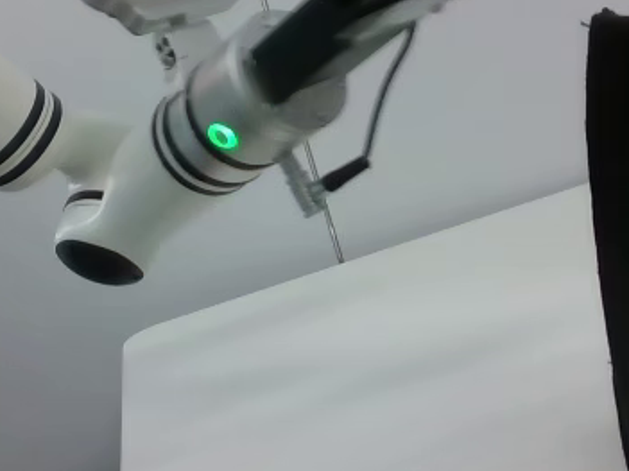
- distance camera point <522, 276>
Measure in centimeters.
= 75.3
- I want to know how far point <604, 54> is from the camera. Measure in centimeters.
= 32.7
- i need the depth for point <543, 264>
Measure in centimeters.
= 76.4
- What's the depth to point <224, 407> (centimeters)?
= 68.7
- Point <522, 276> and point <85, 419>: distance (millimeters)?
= 407
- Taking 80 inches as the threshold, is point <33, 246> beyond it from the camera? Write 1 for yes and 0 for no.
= 0
